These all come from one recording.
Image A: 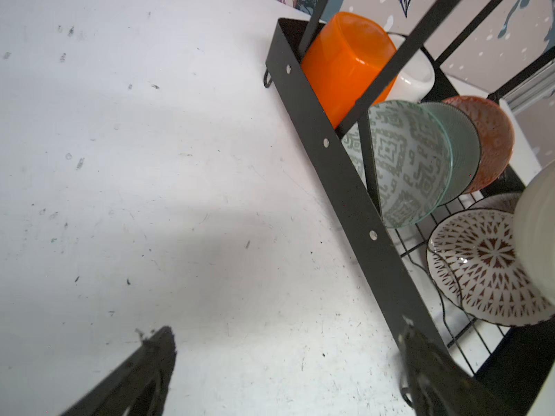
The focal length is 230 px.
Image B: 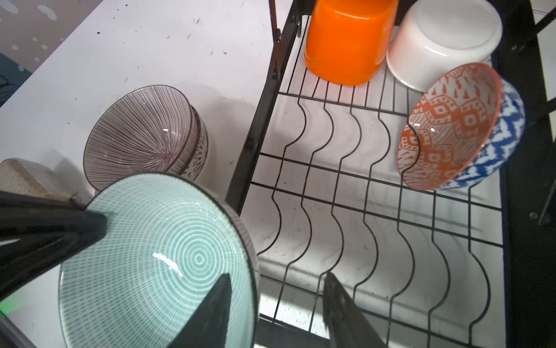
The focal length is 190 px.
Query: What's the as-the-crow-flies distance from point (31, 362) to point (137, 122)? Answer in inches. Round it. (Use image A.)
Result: around 8 inches
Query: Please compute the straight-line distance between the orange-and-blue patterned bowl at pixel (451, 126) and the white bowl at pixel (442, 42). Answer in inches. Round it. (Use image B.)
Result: around 3 inches
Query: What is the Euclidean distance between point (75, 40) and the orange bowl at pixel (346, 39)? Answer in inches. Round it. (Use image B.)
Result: around 20 inches
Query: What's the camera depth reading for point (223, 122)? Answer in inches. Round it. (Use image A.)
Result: around 11 inches
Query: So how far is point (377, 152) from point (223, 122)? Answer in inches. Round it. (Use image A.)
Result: around 7 inches
